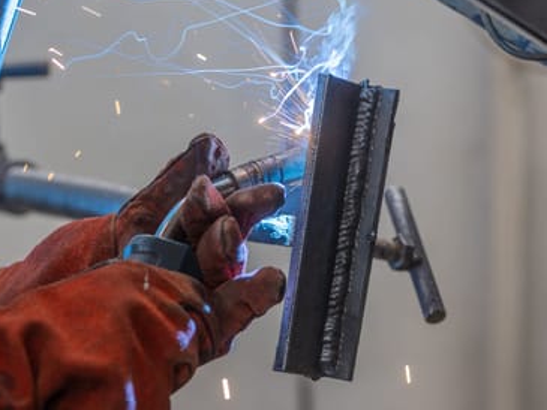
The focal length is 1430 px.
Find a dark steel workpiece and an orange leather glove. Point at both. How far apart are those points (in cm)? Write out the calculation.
Dark steel workpiece: pixel (325, 232), depth ~ 97.6 cm
Orange leather glove: pixel (104, 229), depth ~ 105.9 cm
Offset across the image ~ 15.5 cm
Depth offset = 105.9 - 97.6 = 8.3 cm
Total distance = sqrt(offset across the image**2 + depth offset**2) = sqrt(15.5**2 + 8.3**2) = 17.6 cm
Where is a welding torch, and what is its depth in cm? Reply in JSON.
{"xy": [225, 186], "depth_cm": 100.8}
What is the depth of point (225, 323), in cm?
91.5
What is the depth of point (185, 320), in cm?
88.8
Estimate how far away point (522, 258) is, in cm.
152.9
